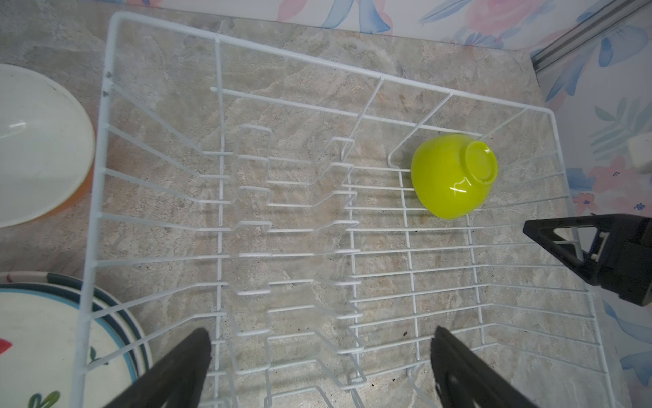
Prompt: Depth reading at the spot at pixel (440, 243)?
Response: 13.5 inches.

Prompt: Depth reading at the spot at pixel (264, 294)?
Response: 10.1 inches.

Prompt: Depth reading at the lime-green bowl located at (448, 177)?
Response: 10.5 inches.

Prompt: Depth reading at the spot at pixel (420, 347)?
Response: 12.1 inches.

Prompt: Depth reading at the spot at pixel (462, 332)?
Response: 13.0 inches.

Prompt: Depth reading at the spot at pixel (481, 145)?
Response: 10.6 inches.

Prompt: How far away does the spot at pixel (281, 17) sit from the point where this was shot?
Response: 12.8 inches.

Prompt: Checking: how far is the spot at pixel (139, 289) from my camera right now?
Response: 8.8 inches.

